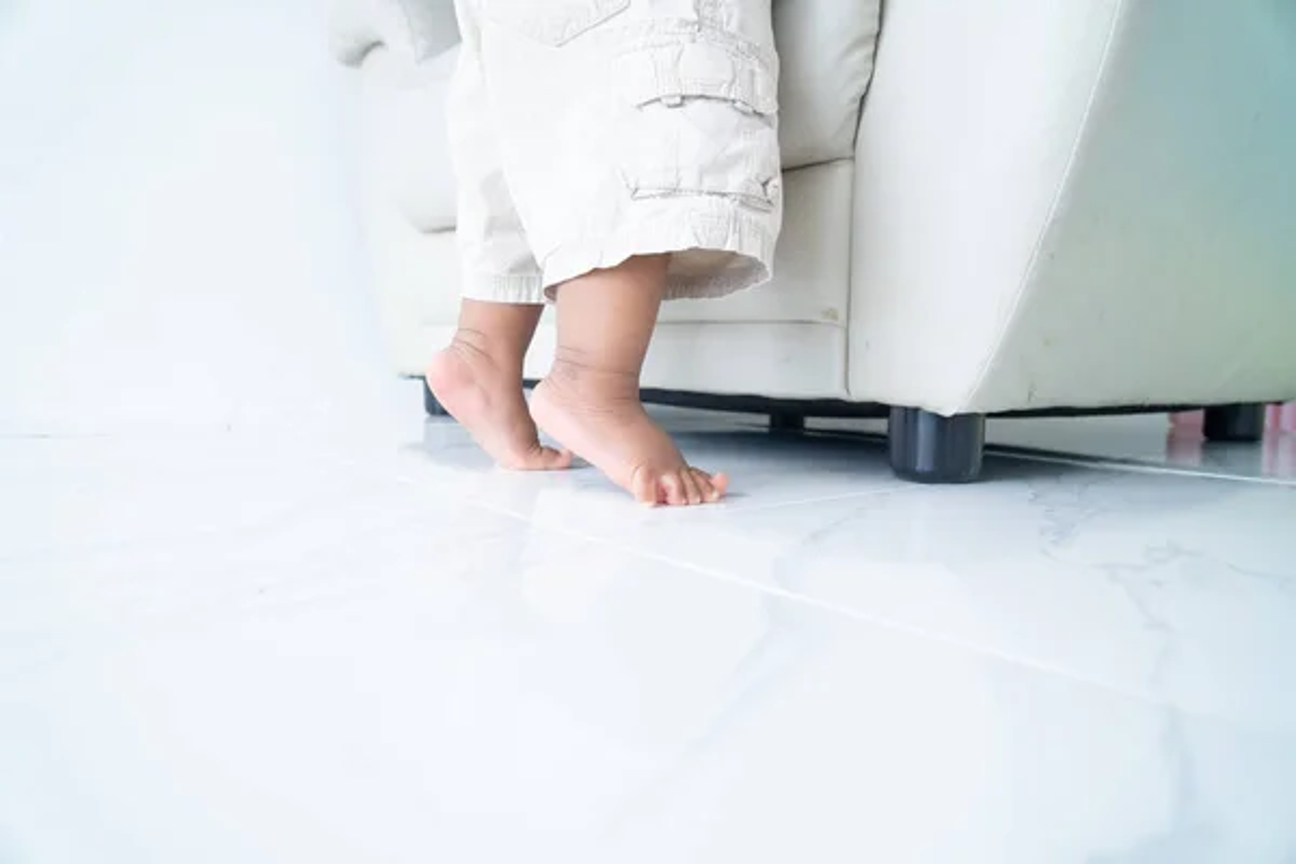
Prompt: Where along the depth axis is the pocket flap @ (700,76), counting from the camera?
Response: 78.2 cm or so.

